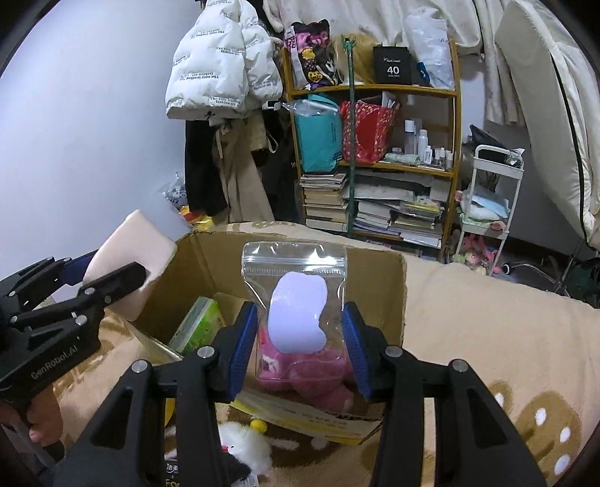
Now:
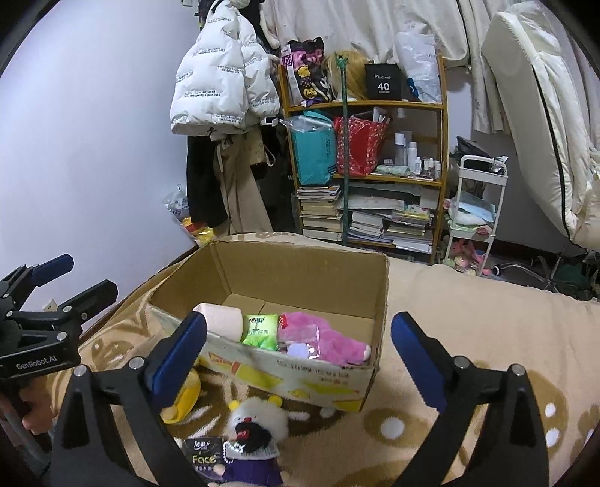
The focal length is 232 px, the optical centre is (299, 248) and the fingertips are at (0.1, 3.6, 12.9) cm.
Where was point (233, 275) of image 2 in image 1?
[218, 271]
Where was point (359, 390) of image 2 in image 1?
[360, 433]
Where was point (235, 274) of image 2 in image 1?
[221, 269]
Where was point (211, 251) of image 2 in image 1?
[192, 243]
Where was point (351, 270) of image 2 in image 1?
[358, 269]
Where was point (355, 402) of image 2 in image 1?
[354, 439]
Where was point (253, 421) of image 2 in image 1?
[229, 452]
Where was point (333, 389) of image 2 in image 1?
[326, 429]
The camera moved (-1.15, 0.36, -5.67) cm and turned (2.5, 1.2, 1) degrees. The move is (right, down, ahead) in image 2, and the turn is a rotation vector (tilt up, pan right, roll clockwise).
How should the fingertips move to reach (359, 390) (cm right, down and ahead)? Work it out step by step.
Match in image 1: (360, 433)
Lens distortion: too large to triangulate
Estimated depth ~ 15.9 cm
Right of the camera ~ 4.9 cm
Down from the camera ~ 11.5 cm
From the fingertips = (right, down, depth) - fingertips = (4.9, 11.5, 15.9) - (0.1, 3.6, 12.9) = (4.8, 7.9, 3.0) cm
Is that point where the fingertips would close? no
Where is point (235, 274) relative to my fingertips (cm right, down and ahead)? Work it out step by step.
Match in image 1: (221, 269)
Lens distortion: too large to triangulate
Estimated depth ~ 34.1 cm
Right of the camera ~ -9.6 cm
Down from the camera ~ 3.8 cm
From the fingertips = (right, down, depth) - fingertips = (-9.6, 3.8, 34.1) - (0.1, 3.6, 12.9) = (-9.7, 0.2, 21.2) cm
Is that point where the fingertips would close? no
